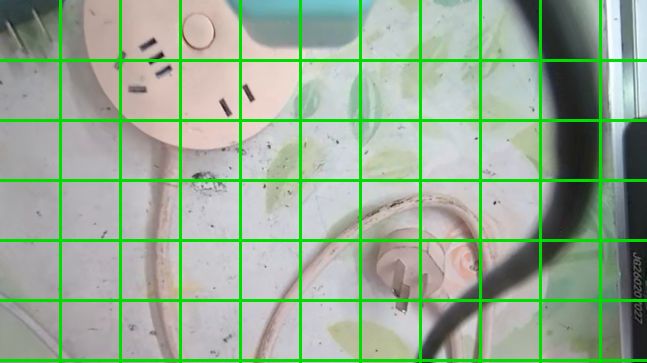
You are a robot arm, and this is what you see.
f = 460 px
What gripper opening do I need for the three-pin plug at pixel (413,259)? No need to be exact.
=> About 4 centimetres
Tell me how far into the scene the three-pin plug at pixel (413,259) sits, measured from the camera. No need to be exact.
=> About 24 centimetres
